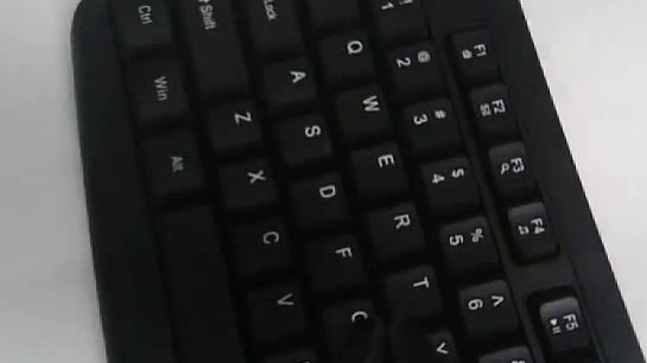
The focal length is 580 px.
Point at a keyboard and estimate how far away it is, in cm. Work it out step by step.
Pixel: (325, 148)
Endpoints: (98, 291), (597, 235)
Apparent size = sqrt((597 - 98)**2 + (291 - 235)**2) = 502 px
True size ~ 14.8 cm
Distance from the camera = focal length * true size / apparent size = 580 * 14.8 / 502 = 17.1 cm
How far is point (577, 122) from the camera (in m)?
0.200
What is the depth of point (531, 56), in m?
0.186
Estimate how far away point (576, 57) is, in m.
0.205
